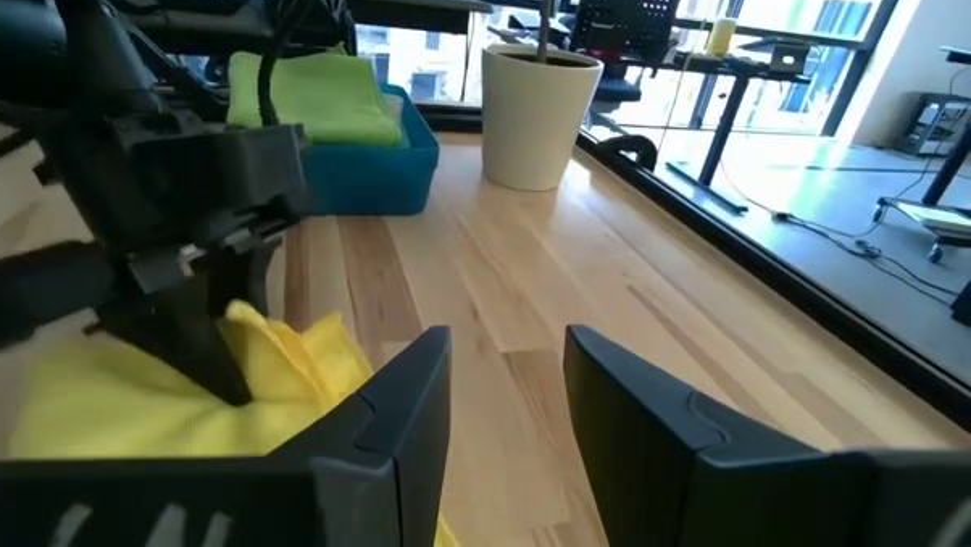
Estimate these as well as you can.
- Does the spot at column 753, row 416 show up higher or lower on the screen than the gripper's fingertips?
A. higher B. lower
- B
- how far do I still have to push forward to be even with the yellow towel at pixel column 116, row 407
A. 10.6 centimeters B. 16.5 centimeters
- A
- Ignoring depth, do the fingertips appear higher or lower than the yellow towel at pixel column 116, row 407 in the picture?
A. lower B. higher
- B
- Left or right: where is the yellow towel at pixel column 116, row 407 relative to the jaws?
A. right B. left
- B
